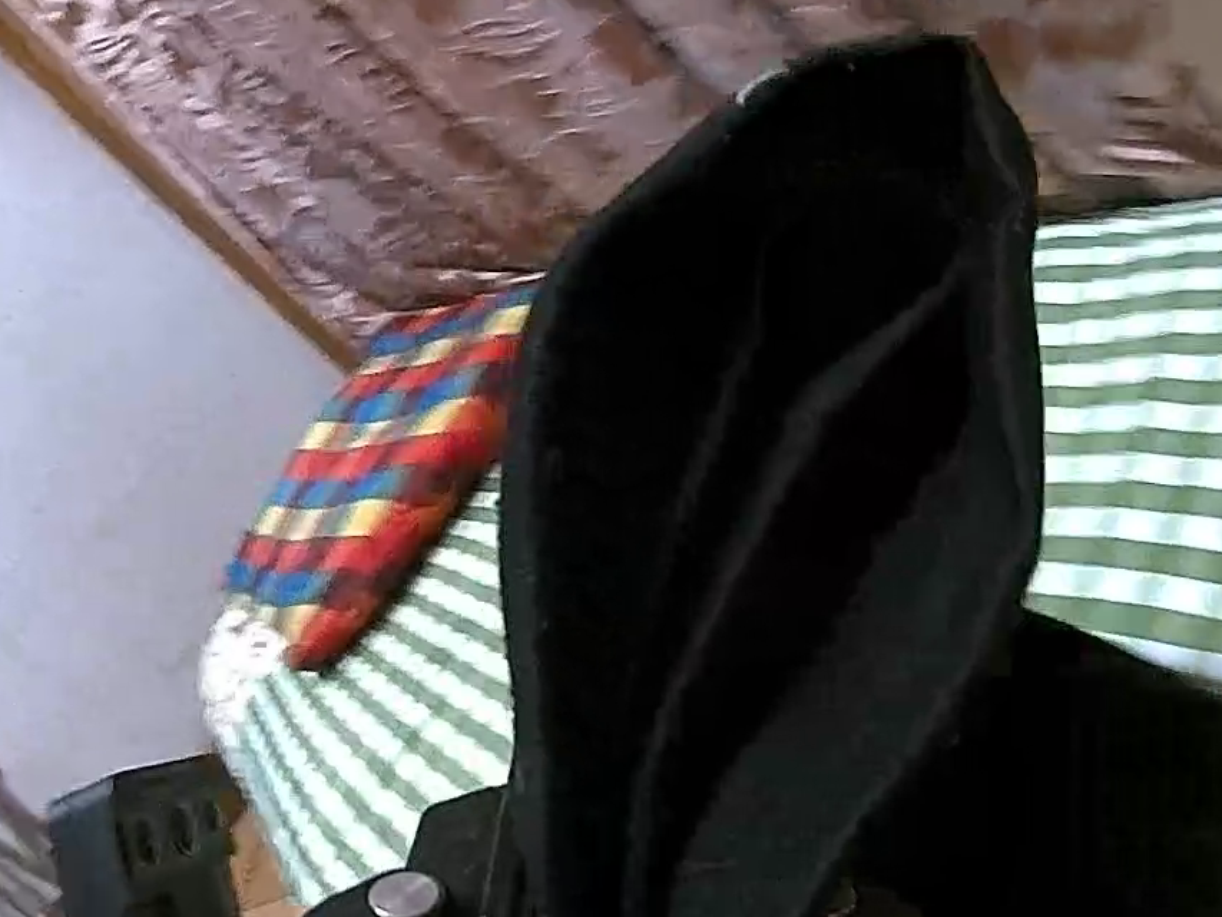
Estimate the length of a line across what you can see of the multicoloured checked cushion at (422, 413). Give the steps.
Real size ≈ 38.4 cm
Edge pixels: (276, 628), (508, 288)
Apparent size = √((508 - 276)² + (628 - 288)²) = 412 px
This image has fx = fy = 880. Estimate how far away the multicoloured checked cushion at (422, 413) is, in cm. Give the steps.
Distance = focal length × real size / apparent size = 880 × 38.4 / 412 = 82.0 cm
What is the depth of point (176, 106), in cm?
82.1
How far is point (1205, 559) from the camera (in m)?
0.264
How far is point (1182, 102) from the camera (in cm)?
33.1
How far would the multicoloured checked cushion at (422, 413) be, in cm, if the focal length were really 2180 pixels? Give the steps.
Distance = focal length × real size / apparent size = 2180 × 38.4 / 412 = 203.2 cm
